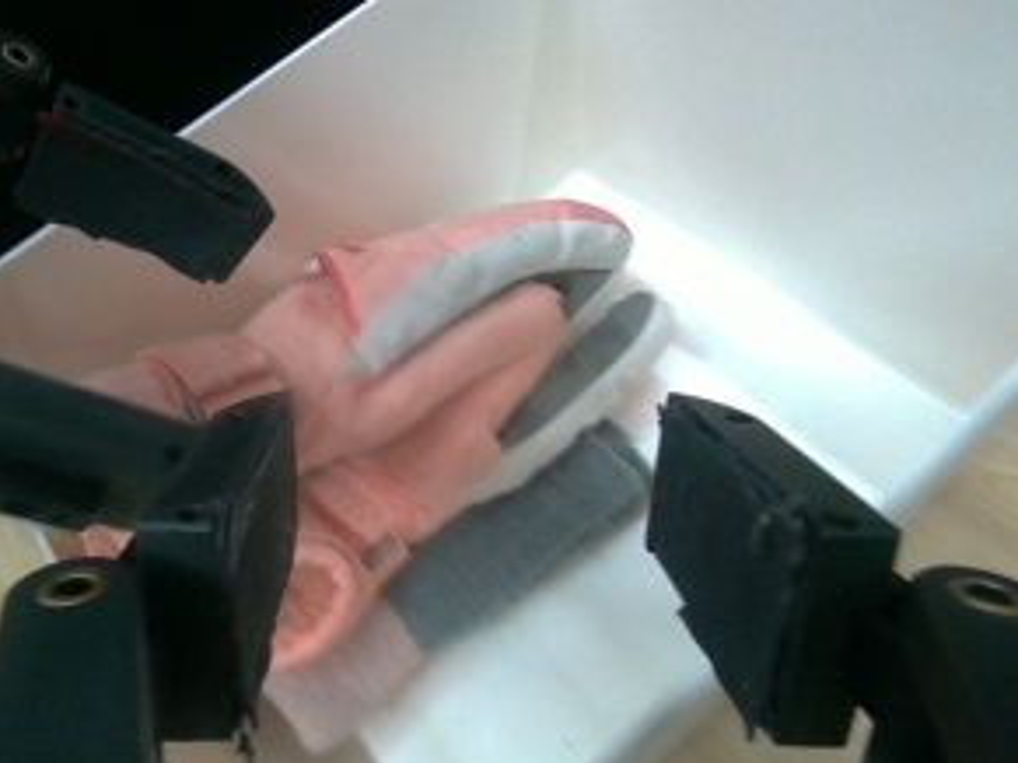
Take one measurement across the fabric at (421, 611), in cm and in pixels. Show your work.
Actual size ≈ 15.8 cm
Edges: (285, 715), (634, 451)
Size in pixels = sqrt((634 - 285)^2 + (715 - 451)^2) = 438 px
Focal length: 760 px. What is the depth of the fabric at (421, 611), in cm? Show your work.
Distance from the camera = focal length * actual size / size in pixels = 760 * 15.8 / 438 = 27.4 cm
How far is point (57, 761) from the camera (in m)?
0.051
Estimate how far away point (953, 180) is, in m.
0.225
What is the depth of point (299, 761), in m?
0.263
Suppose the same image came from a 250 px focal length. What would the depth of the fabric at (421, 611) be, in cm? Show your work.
Distance from the camera = focal length * actual size / size in pixels = 250 * 15.8 / 438 = 9.0 cm
